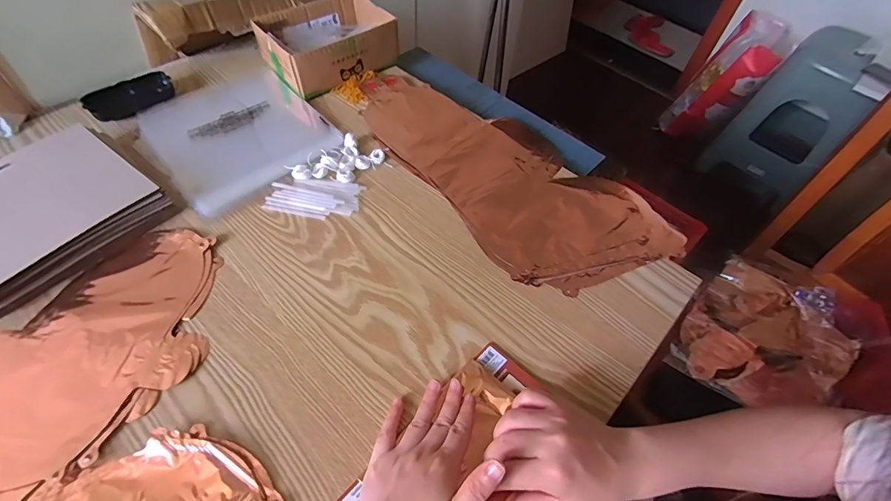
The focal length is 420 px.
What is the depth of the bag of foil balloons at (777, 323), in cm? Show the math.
Opposite edges: (696, 297), (845, 375)
Real size ≈ 31.1 cm
Size in the image = √((845 - 696)² + (375 - 297)²) = 168 px
Distance = focal length · real size / size in the image = 420 · 31.1 / 168 = 77.8 cm
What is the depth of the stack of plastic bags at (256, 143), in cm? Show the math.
Opposite edges: (176, 186), (312, 106)
Real size ≈ 21.9 cm
Size in the image = √((312 - 176)² + (186 - 106)²) = 158 px
Distance = focal length · real size / size in the image = 420 · 21.9 / 158 = 58.2 cm
